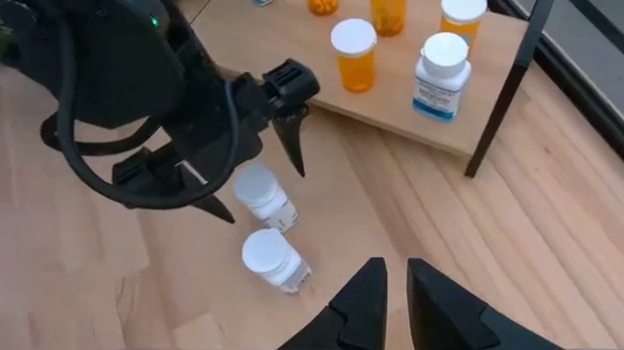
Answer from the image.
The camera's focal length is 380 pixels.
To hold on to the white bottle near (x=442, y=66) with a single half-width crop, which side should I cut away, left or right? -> left
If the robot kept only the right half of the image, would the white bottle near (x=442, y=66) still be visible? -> yes
